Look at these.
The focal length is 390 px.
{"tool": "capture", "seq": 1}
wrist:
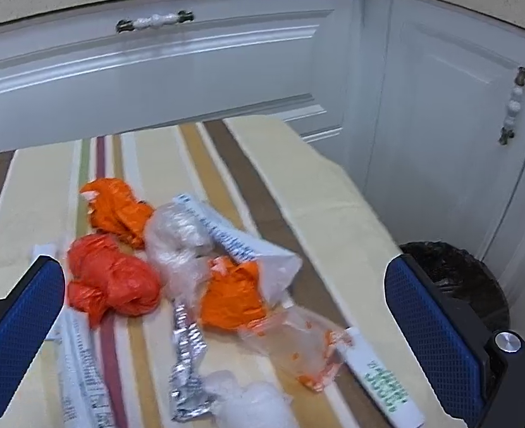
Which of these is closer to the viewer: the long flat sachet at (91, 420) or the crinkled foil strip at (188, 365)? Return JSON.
{"result": "long flat sachet"}
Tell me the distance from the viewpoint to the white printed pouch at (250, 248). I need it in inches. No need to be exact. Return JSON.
{"result_in": 11}
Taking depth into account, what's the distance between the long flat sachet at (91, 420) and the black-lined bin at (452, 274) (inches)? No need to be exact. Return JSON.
{"result_in": 25}
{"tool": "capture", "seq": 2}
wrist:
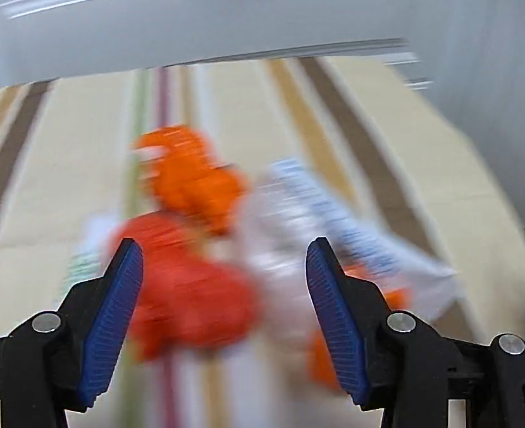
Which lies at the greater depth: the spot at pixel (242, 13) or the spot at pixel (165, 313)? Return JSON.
{"result": "spot at pixel (242, 13)"}
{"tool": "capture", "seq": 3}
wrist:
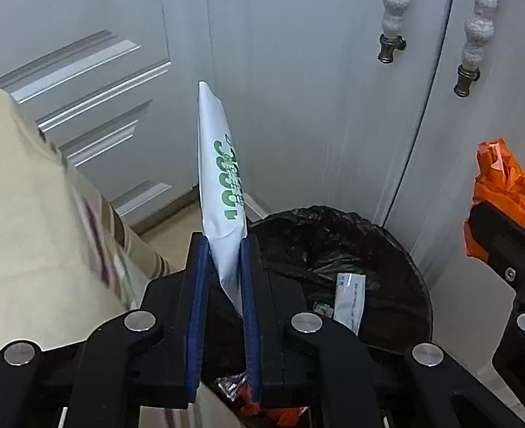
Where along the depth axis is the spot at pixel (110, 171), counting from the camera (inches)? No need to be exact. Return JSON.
{"result_in": 25}
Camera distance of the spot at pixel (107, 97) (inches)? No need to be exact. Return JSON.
{"result_in": 22}
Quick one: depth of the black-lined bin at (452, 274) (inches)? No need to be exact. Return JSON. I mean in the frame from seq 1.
{"result_in": 25}
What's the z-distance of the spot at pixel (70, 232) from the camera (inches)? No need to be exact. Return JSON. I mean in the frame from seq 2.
{"result_in": 9}
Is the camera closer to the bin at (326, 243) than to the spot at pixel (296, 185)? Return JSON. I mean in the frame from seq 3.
{"result": true}
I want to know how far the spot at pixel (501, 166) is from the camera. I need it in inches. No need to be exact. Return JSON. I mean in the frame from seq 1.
{"result_in": 21}
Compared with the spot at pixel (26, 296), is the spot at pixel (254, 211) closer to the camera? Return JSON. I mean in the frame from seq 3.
{"result": false}
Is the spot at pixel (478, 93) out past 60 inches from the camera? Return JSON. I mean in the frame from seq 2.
{"result": false}
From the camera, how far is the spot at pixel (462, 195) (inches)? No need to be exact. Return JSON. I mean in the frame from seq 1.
{"result_in": 25}
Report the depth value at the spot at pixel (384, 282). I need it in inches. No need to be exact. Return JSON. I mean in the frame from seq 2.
{"result_in": 7}
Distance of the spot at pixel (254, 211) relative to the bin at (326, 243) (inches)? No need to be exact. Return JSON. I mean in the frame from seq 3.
{"result_in": 10}
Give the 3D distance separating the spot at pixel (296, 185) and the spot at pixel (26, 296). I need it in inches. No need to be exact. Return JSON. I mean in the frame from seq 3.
{"result_in": 18}
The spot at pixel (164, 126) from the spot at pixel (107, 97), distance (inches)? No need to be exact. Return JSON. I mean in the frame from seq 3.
{"result_in": 5}
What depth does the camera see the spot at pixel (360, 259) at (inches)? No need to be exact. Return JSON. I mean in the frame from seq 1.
{"result_in": 12}
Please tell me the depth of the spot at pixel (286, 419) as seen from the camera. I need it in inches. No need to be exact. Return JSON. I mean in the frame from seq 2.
{"result_in": 6}
